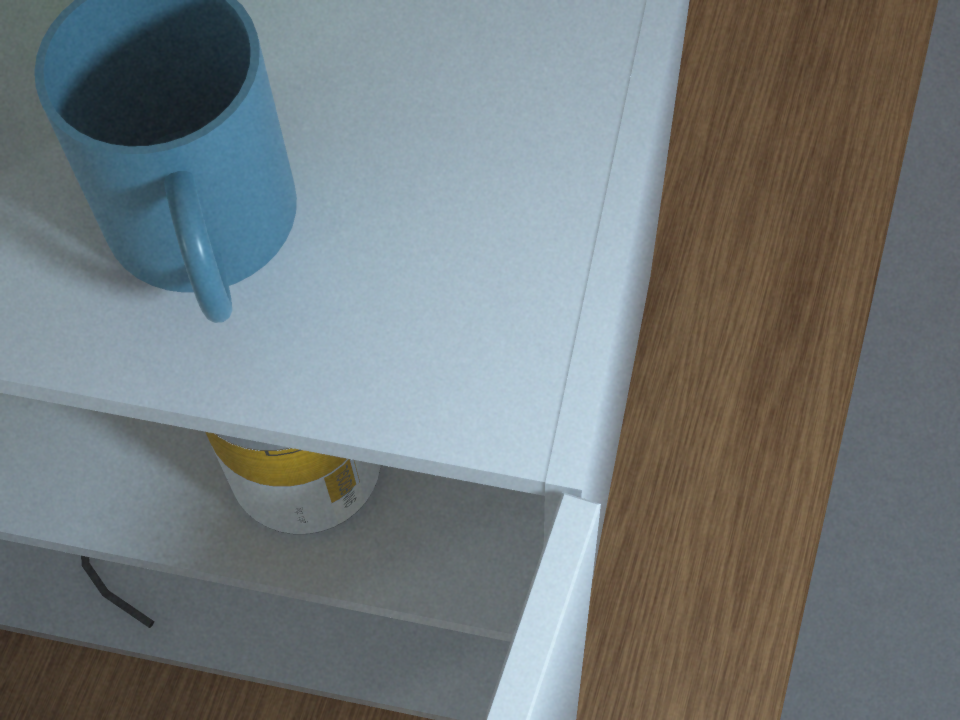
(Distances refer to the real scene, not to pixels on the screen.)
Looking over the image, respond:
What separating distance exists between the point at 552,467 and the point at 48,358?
7.44 inches

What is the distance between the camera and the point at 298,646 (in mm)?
918

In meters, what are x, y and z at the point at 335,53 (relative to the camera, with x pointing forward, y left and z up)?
(0.627, 0.058, 0.124)

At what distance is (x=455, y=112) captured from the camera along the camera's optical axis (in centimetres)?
61.3

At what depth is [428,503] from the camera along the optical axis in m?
0.75

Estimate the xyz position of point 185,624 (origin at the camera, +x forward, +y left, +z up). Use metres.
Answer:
(0.926, 0.175, -0.158)

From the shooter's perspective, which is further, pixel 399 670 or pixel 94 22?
pixel 399 670

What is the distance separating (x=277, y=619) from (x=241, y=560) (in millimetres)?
197

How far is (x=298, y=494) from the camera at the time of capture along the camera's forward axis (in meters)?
0.69

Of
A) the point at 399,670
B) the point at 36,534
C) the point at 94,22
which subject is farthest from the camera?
the point at 399,670

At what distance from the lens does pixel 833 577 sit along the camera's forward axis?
1594 millimetres

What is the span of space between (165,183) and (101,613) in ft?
1.59

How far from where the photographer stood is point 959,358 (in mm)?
1700

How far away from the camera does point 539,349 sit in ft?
1.85

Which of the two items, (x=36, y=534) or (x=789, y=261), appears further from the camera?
(x=789, y=261)

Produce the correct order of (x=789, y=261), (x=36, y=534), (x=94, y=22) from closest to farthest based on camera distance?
(x=94, y=22), (x=36, y=534), (x=789, y=261)

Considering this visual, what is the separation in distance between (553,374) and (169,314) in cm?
14.4

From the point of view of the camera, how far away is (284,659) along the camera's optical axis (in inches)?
36.01

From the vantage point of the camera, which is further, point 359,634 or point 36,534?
point 359,634

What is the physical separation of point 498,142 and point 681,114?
51.4 cm

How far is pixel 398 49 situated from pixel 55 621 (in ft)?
1.53

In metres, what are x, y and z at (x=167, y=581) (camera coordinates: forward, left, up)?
(0.938, 0.189, -0.134)

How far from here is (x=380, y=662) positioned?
91.2 centimetres
